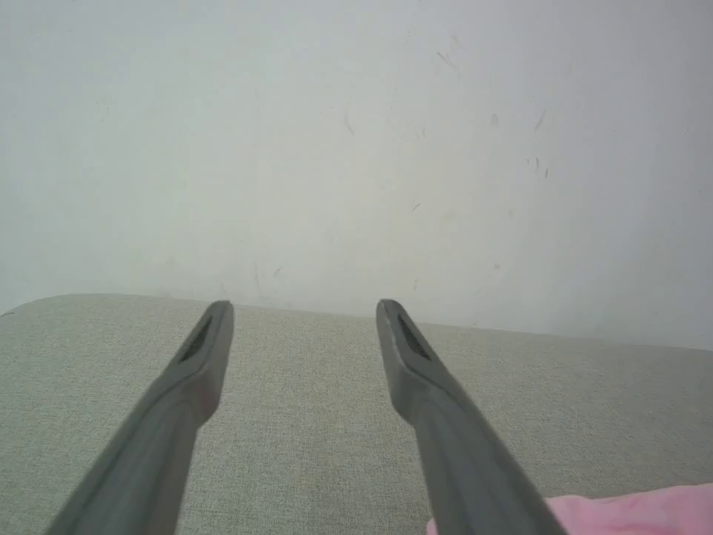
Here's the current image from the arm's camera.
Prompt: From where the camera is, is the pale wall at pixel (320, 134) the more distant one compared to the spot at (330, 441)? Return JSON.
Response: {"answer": true}

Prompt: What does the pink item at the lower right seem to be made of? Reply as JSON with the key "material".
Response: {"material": "fabric"}

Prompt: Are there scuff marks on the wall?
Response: Yes, several.

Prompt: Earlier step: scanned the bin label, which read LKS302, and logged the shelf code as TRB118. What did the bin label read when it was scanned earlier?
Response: LKS302

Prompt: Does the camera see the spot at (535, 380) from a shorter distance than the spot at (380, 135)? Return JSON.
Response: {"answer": true}

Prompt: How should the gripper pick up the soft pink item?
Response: Pinch a loose fold of it gently between the fingers and lift slowly.

